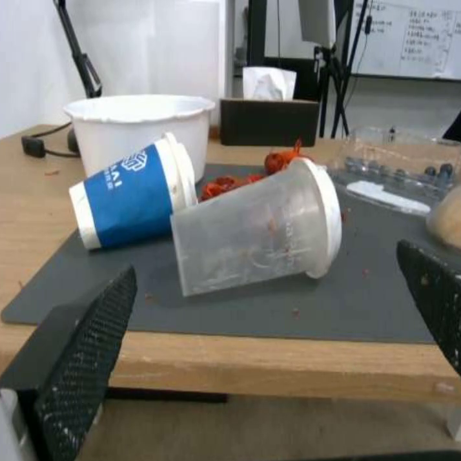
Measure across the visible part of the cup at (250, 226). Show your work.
Actual size ≈ 14.5 cm
Endpoints: (174, 238), (340, 212)
Size in pixels = √((340 − 174)² + (238 − 212)²) = 168 px
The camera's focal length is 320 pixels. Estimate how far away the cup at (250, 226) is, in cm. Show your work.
Distance from the camera = focal length × actual size / size in pixels = 320 × 14.5 / 168 = 27.6 cm
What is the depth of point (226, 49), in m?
0.76
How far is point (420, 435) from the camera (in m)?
1.13
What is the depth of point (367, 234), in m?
0.40
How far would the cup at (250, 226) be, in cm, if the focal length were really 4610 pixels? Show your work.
Distance from the camera = focal length × actual size / size in pixels = 4610 × 14.5 / 168 = 397.9 cm
